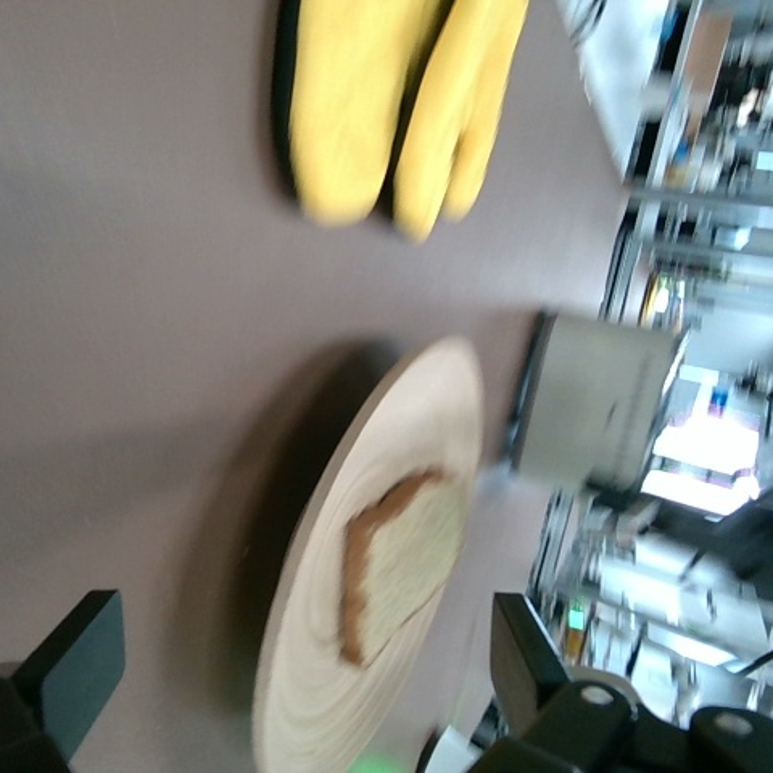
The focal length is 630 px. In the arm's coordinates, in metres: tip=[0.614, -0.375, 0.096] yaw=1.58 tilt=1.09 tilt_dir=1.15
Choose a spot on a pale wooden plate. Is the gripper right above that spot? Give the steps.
Pale wooden plate: pixel (318, 709)
Where the gripper would land: (51, 513)
Gap right in the picture ≈ 0.121 m
Gap up in the picture ≈ -0.231 m
Picture right, in the arm's axes = (cos(yaw), sin(yaw)) = (cos(1.58), sin(1.58)) = (-0.009, 1.000)
Picture up, in the arm's axes = (-sin(yaw), cos(yaw)) = (-1.000, -0.009)
Move = gap right · picture right + gap up · picture up = 0.121 · (-0.009, 1.000) + (-0.231) · (-1.000, -0.009) = (0.230, 0.123) m
Target = tip + move = (0.614, -0.375) + (0.230, 0.123) = (0.844, -0.252) m
Distance to move = √(0.230² + 0.123²) = 0.261 m
Lined up (within 0.02 m)? 0.261 ≥ 0.02, so no
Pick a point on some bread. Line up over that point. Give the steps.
Bread: pixel (403, 543)
Where the gripper would land: (51, 513)
Gap right in the picture ≈ 0.222 m
Gap up in the picture ≈ -0.166 m
Picture right, in the arm's axes = (cos(yaw), sin(yaw)) = (cos(1.58), sin(1.58)) = (-0.009, 1.000)
Picture up, in the arm's axes = (-sin(yaw), cos(yaw)) = (-1.000, -0.009)
Move = gap right · picture right + gap up · picture up = 0.222 · (-0.009, 1.000) + (-0.166) · (-1.000, -0.009) = (0.164, 0.223) m
Target = tip + move = (0.614, -0.375) + (0.164, 0.223) = (0.778, -0.152) m
Distance to move = √(0.164² + 0.223²) = 0.277 m
Lined up to begin with (within 0.02 m)? 0.277 ≥ 0.02, so no
